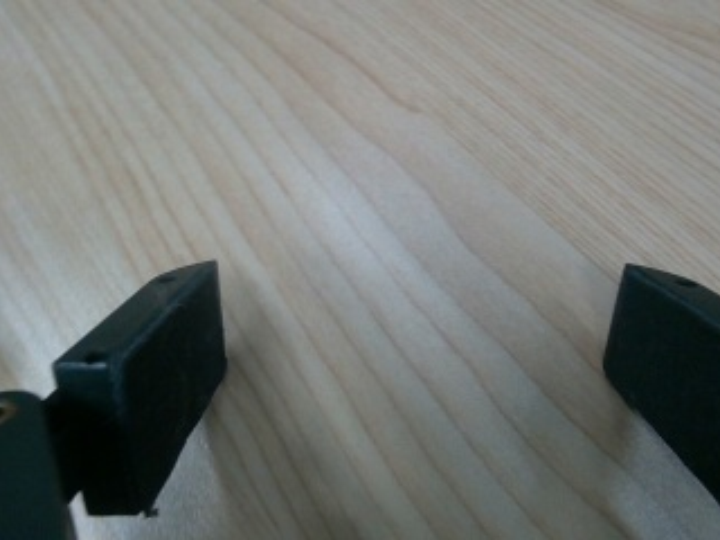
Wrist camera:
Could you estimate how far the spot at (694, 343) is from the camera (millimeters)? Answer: ~69mm.
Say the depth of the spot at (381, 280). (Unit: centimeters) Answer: ~11.0cm.
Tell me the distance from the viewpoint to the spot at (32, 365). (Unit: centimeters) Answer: ~10.2cm.
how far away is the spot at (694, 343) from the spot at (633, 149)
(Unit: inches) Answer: ~3.0in.
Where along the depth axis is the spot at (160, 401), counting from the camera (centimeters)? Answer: ~7.1cm.
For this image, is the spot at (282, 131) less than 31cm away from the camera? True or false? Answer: True.
